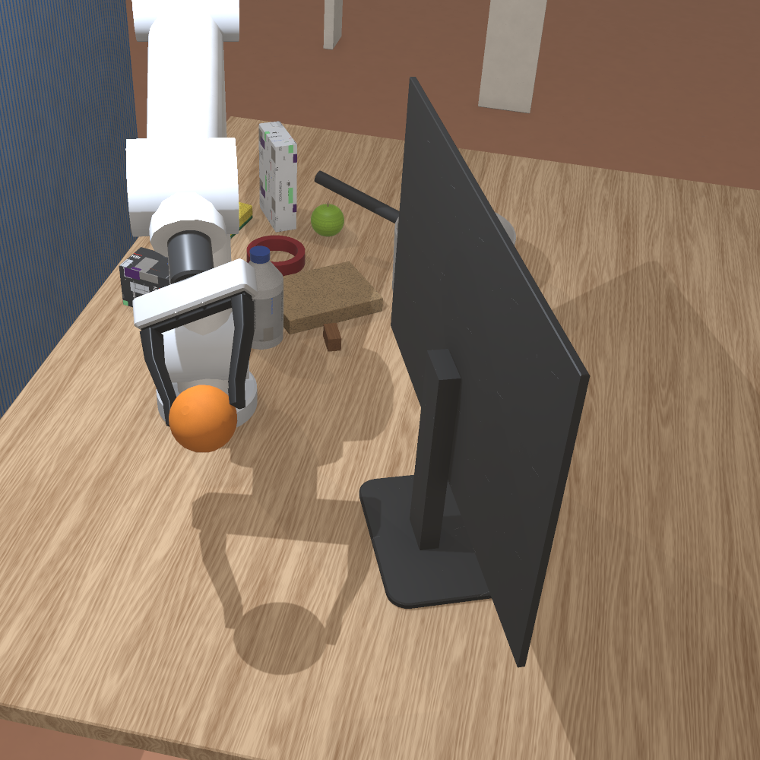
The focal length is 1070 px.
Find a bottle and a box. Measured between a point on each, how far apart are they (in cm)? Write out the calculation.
Bottle: at (267, 300), depth ≈ 161.4 cm
Box: at (277, 175), depth ≈ 188.2 cm
Offset in the image plane ≈ 23.9 cm
Depth offset = 188.2 − 161.4 = 26.8 cm
Straight-line distance = √(offset in the image plane² + depth offset²) = √(23.9² + 26.8²) = 35.9 cm
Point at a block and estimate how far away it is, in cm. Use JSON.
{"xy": [332, 337], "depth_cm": 166.4}
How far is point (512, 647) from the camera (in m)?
1.079
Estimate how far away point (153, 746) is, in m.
1.134
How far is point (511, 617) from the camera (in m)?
1.073
